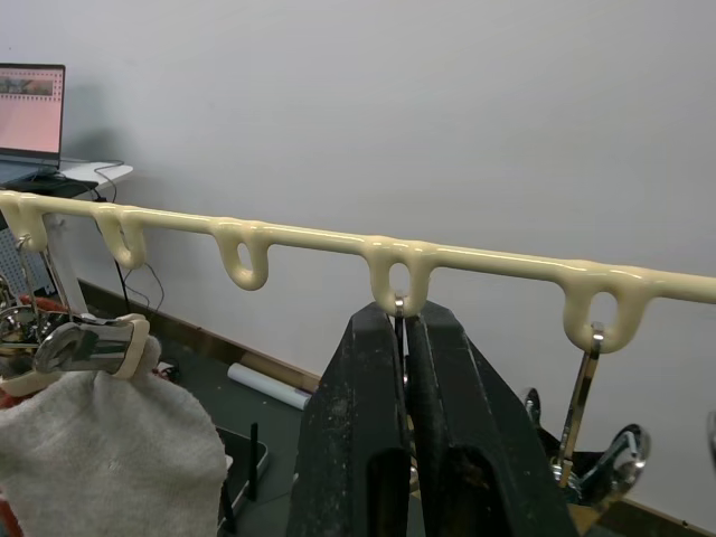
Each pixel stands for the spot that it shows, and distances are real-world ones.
**Question:** What is the distance between the point at (388, 352) and the point at (586, 341), measured point to point? A rough figure will do.
**Answer:** ~2 inches

**Question:** What is the distance between the camera and the point at (374, 321)? A rough figure will do.
**Answer:** ~3 inches

**Question:** From the camera's point of view, which is nearer: the point at (388, 352) or the point at (305, 238)?
**Answer:** the point at (388, 352)

**Question:** Compute the depth of the point at (516, 401) in camera coordinates. A rough figure will do.
**Answer:** ~3 inches

**Question:** Of the point at (586, 341) and the point at (121, 244), which sits deeper in the scene?
**Answer:** the point at (121, 244)

**Question:** Is distance camera to the point at (231, 235) smaller than 8 inches? Answer yes or no.
**Answer:** yes

**Question:** Give an estimate of the distance between the point at (305, 238) and the point at (516, 401). A rough figure will do.
**Answer:** ~2 inches

**Question:** Please give distance of the point at (374, 321) from the point at (121, 244). A rough figure will do.
**Answer:** ~3 inches

